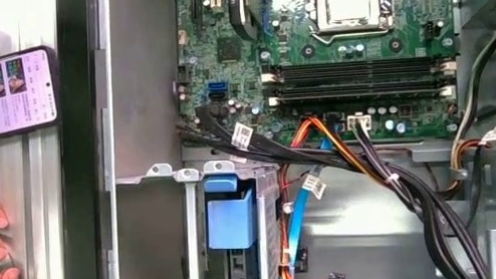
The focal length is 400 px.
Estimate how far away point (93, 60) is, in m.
0.211
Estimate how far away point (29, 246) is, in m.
0.402
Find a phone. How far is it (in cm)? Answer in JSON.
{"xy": [10, 99], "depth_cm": 39.3}
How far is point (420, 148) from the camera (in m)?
0.346
